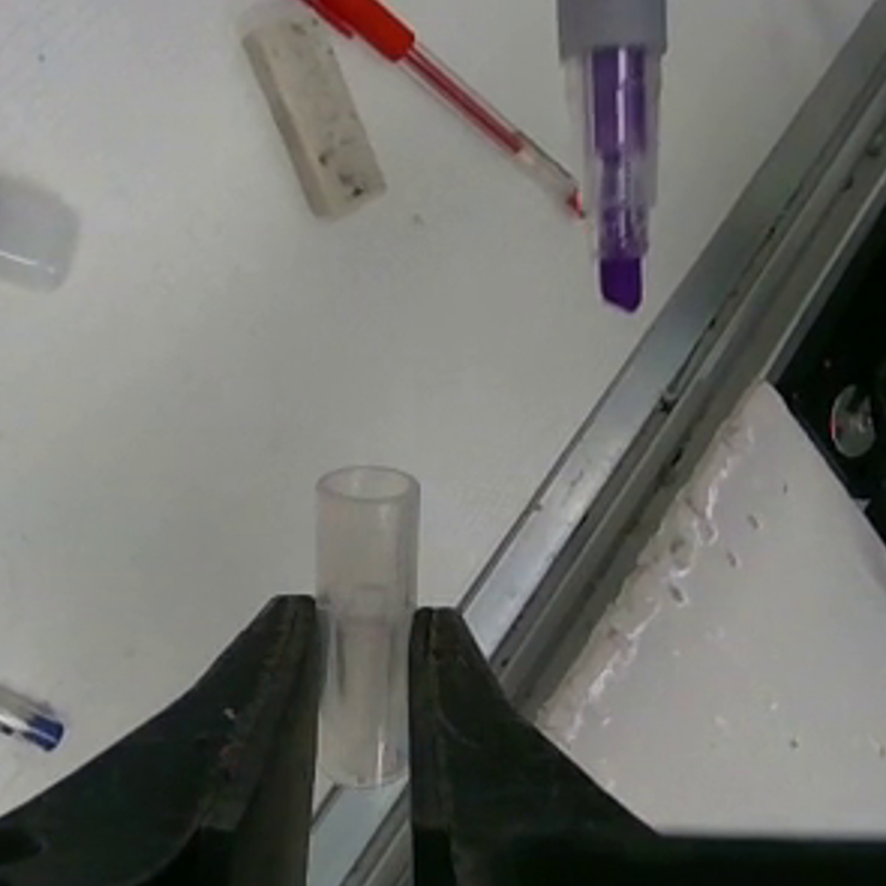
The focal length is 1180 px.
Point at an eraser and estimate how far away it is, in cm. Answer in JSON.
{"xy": [289, 52], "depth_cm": 31.7}
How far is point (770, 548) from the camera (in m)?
0.45
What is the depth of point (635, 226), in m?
0.12
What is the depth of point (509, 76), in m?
0.37
